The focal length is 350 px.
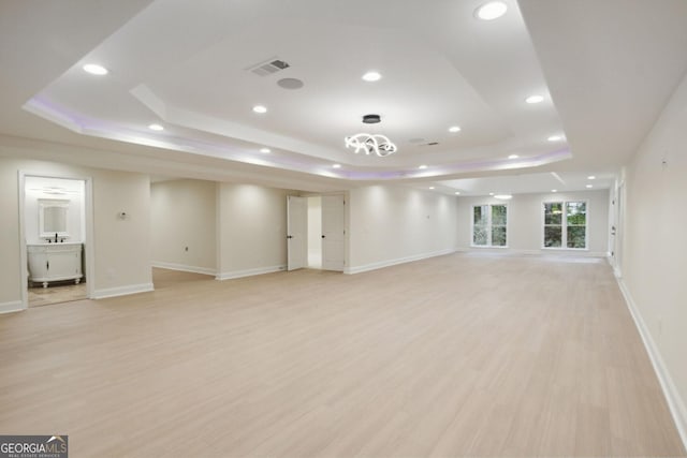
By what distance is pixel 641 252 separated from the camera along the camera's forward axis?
4.40m

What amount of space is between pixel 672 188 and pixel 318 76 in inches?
124

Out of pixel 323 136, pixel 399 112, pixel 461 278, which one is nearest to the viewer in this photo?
pixel 399 112

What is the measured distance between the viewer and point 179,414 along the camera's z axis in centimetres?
241

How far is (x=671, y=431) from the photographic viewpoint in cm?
222

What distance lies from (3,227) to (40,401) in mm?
3977

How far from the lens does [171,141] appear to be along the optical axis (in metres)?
4.91

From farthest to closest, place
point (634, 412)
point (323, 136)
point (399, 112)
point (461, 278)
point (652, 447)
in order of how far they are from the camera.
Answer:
point (461, 278) → point (323, 136) → point (399, 112) → point (634, 412) → point (652, 447)

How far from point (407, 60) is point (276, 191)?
23.1 ft

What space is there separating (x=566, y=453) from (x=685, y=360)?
1119mm

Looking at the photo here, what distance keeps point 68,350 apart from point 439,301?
4988mm

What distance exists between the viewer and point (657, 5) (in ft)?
5.27

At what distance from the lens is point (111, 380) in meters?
2.95

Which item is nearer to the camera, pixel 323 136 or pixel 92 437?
pixel 92 437

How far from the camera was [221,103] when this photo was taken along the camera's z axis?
13.3ft

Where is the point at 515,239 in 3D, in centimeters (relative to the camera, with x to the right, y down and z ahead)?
(704, 44, 1418)

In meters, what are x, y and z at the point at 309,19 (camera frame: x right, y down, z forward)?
(-0.23, -1.42, 2.35)

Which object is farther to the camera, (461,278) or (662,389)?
(461,278)

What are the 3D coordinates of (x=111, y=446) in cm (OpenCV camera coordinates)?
(-139, 130, 208)

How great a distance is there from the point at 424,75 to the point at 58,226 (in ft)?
27.7

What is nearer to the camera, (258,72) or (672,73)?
(672,73)

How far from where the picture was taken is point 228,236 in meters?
8.29

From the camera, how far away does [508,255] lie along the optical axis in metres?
12.9
